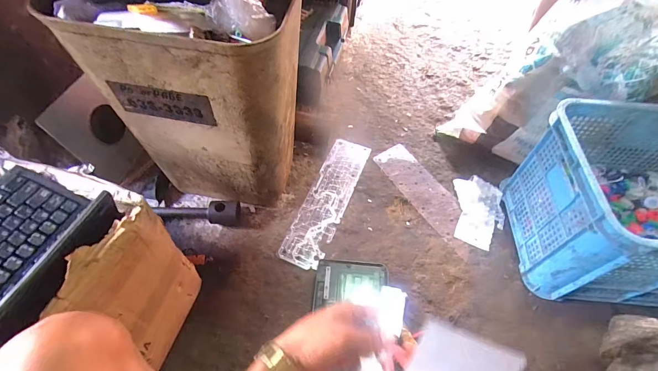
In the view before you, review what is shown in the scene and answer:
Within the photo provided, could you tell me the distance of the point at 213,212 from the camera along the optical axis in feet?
2.639

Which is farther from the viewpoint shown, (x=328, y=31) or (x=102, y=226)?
(x=328, y=31)

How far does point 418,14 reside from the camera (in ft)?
4.554

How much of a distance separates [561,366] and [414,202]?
47.4cm

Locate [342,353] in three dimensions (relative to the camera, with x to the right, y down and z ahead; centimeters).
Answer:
(1.5, 18.3, 36.2)

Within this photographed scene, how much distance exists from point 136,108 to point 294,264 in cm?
47.3

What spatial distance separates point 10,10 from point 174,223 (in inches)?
20.22

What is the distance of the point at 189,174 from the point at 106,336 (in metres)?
0.473

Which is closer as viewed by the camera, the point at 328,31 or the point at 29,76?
the point at 29,76

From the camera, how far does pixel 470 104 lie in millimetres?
1026

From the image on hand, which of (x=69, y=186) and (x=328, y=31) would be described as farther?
(x=328, y=31)

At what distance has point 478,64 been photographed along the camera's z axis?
1.241 m

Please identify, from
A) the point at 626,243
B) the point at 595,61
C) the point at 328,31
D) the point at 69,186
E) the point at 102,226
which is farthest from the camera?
the point at 328,31

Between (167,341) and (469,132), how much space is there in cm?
91.4

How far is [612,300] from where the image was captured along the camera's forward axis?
29.80 inches

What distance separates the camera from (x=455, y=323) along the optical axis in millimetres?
731

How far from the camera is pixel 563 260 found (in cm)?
67.8

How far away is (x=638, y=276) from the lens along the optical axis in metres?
0.650

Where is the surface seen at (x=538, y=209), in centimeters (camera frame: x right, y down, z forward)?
(48.9, 5.6, 77.3)

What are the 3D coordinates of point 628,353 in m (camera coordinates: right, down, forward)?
(0.592, 0.332, 0.654)

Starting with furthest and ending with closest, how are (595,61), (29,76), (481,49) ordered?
(481,49) → (595,61) → (29,76)

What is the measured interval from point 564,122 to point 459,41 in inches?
30.21

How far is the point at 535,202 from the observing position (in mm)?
787
